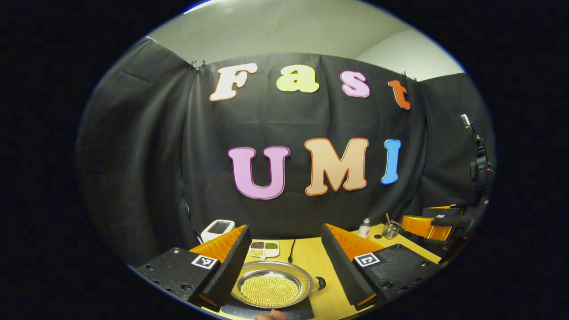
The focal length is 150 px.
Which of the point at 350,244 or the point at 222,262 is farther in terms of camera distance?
the point at 350,244

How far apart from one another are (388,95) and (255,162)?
0.90 meters

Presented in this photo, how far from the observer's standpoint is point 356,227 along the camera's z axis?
2.350ft

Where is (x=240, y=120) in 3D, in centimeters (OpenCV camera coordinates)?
(-21.7, -23.4, 64.6)

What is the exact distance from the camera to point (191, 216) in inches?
27.41

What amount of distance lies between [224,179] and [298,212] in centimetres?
42.3

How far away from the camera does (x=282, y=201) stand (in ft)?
2.20

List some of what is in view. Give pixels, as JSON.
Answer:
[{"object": "black cooktop", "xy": [266, 312]}]

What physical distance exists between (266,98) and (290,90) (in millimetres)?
133

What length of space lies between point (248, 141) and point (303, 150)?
26.4 centimetres

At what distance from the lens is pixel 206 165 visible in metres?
0.67

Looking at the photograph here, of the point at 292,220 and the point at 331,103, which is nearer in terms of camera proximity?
the point at 331,103

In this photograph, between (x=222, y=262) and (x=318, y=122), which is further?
(x=318, y=122)

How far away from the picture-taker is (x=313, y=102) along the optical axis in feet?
2.04

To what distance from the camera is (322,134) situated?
62.6cm

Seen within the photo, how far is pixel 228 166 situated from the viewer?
667 mm

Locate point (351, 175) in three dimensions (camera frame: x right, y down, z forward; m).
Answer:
(0.331, 0.076, 0.645)

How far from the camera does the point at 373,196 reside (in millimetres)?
676
